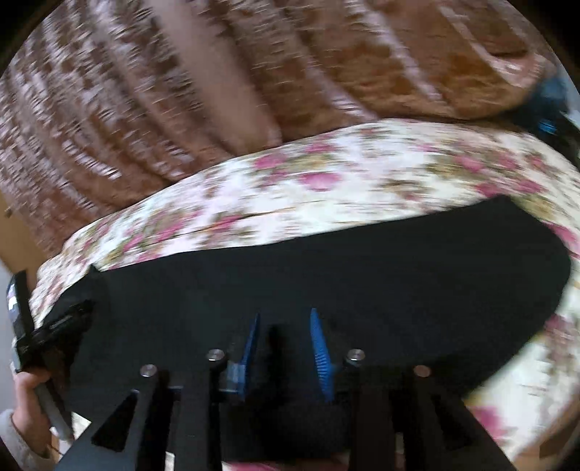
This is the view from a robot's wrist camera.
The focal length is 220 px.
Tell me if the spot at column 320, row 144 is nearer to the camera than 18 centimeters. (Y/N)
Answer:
N
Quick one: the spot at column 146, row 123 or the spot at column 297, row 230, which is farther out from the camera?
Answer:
The spot at column 146, row 123
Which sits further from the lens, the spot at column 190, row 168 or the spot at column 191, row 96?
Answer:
The spot at column 190, row 168
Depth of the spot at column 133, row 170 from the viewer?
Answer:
48.0 centimeters
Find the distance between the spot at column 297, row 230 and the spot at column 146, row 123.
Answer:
48.2 centimeters
